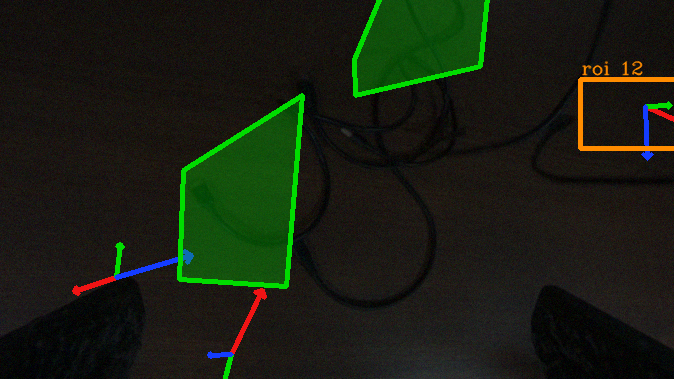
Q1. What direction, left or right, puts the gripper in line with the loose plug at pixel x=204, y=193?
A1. left

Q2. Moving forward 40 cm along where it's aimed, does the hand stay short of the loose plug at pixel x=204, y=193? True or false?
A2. False

